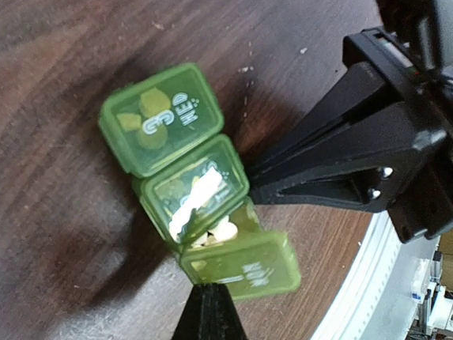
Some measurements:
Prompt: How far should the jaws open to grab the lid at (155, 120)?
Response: Maybe 0.028 metres.

